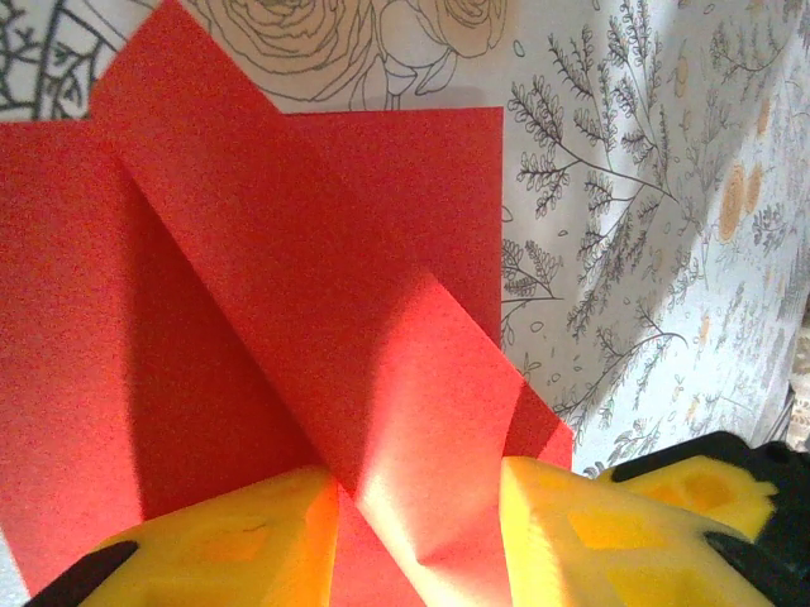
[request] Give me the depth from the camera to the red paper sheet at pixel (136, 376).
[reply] 6.7 cm
